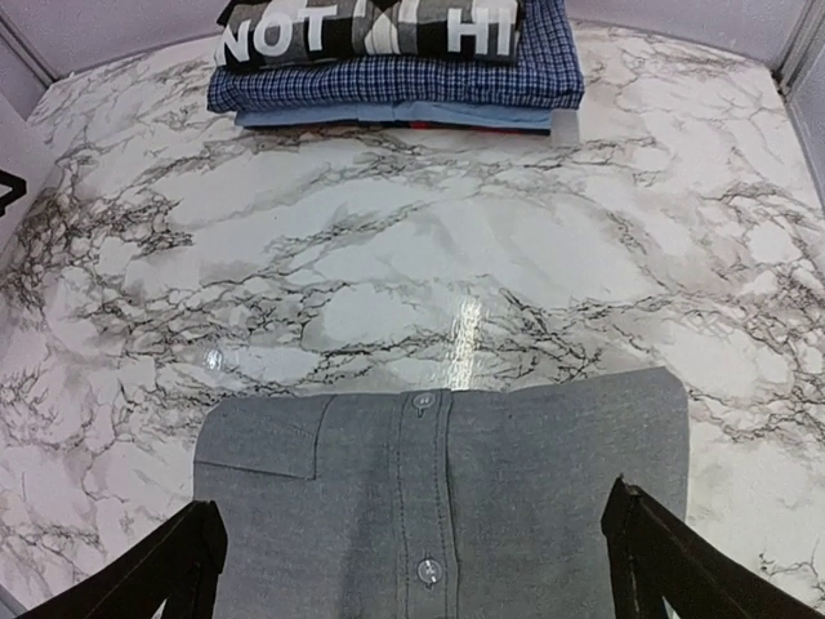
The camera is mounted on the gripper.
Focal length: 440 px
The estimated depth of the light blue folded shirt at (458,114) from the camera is 0.308m.
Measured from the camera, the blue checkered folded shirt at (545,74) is 0.273m away.
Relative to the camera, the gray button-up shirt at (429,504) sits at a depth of 0.197m.
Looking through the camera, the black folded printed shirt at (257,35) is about 0.285m away.
